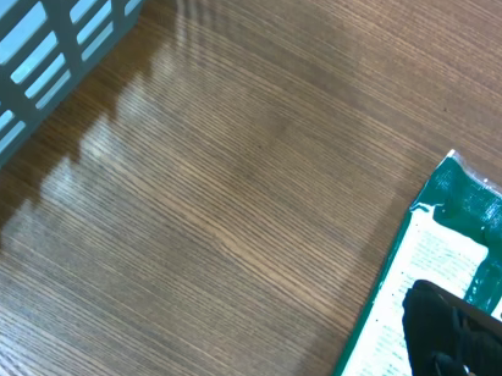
The side-to-side move that centers the gripper on the green package is 18.3 cm right.
In the pointing direction, the distance still to close between the jaws and the green package is 13.7 cm.
